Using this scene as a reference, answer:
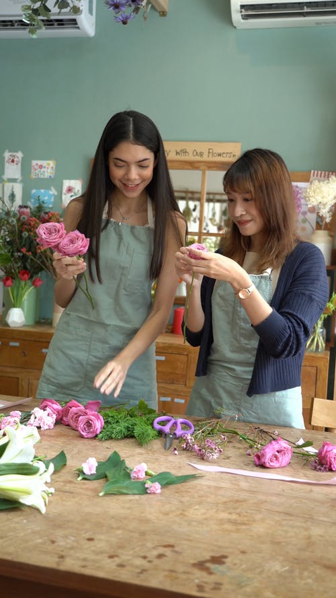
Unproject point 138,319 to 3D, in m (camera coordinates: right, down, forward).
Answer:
(-0.11, 0.08, 2.30)

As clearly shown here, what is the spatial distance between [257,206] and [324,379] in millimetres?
2133

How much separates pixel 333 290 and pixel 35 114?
269 centimetres

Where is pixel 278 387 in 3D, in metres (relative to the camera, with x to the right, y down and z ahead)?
(0.37, 0.29, 2.02)

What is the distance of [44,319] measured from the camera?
4.93 meters

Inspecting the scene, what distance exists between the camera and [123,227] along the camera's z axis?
2346 millimetres

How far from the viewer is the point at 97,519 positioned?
1.18 m

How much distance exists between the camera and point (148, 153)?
2.18 metres

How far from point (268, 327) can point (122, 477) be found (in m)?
0.70

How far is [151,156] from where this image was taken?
219 centimetres

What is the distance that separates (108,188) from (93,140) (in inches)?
100

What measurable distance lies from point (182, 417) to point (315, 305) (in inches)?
22.3

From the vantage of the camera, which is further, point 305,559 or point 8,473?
point 8,473

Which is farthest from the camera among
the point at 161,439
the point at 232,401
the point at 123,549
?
the point at 232,401

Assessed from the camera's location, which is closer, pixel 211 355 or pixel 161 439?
pixel 161 439

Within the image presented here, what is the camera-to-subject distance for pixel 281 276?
81.9 inches

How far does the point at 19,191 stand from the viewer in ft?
16.1

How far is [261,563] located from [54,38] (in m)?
4.59

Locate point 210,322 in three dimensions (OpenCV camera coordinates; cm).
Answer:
(15, 9, 221)

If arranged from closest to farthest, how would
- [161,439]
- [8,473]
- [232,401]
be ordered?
[8,473]
[161,439]
[232,401]

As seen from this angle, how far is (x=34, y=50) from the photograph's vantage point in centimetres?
481

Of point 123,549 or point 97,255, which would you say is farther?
point 97,255

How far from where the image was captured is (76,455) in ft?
5.17
